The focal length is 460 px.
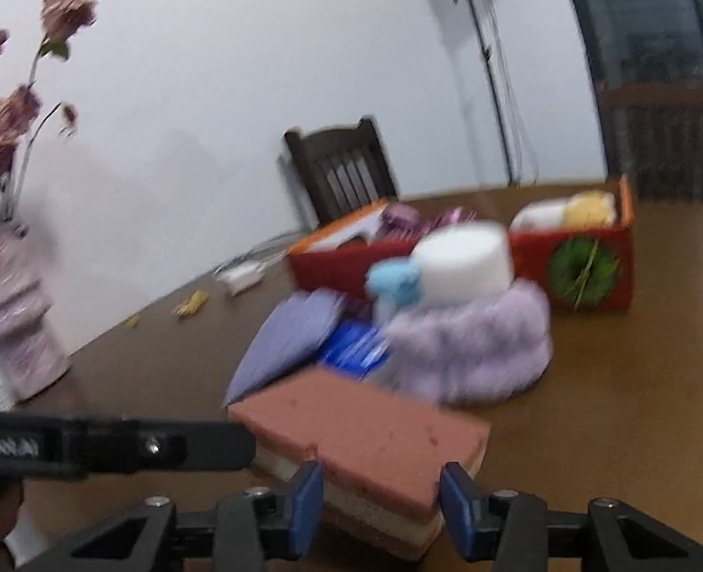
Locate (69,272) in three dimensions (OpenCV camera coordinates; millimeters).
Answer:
(-481, -41, 689)

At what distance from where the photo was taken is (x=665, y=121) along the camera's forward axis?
106.1cm

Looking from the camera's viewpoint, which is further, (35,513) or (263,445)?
(35,513)

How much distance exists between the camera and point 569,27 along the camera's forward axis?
1590 millimetres

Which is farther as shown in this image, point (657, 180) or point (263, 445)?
point (657, 180)

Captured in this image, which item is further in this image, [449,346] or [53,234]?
[53,234]

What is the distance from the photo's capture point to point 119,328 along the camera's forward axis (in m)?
0.728

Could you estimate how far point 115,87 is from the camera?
749 mm

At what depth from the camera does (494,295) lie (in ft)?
0.877

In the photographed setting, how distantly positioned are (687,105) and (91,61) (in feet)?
4.549

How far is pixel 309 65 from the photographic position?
1.189 meters

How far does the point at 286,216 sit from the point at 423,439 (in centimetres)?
101.1

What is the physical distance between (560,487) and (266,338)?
0.804 feet

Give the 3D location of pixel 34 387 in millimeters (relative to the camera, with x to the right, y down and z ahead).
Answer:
(-449, 120, 530)

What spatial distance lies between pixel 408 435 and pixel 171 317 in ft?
1.948

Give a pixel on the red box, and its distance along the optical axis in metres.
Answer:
(529, 263), 0.345 metres

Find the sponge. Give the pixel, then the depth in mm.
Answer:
[361, 437], 154 mm

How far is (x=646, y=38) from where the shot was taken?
150.0 centimetres

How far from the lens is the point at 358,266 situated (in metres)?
0.430
